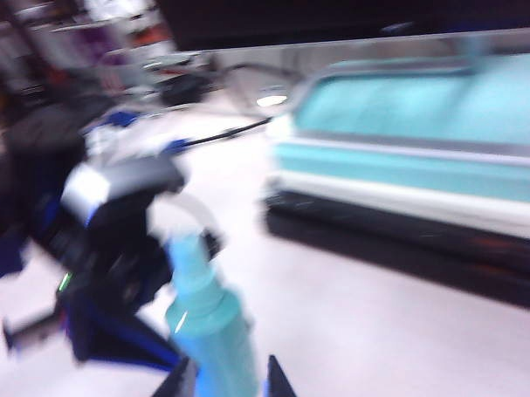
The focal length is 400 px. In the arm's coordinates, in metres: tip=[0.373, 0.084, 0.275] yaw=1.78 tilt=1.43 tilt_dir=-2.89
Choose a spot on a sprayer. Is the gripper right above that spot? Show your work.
Sprayer: pixel (215, 340)
Where the gripper would land: below the image
Offset right in the image ≈ -0.054 m
Offset up in the image ≈ 0.074 m
Image right, in the arm's axes = (cos(yaw), sin(yaw)) = (cos(1.78), sin(1.78)) = (-0.208, 0.978)
Image up, in the arm's axes = (-sin(yaw), cos(yaw)) = (-0.978, -0.208)
Move = offset right × image right + offset up × image up = -0.054 × (-0.208, 0.978) + 0.074 × (-0.978, -0.208) = (-0.061, -0.068) m
New position = tip + move = (0.373, 0.084) + (-0.061, -0.068) = (0.312, 0.016) m
Length of the move = √((-0.061)² + (-0.068)²) = 0.091 m
Lined up (within 0.02 m)? 0.091 ≥ 0.02, so no
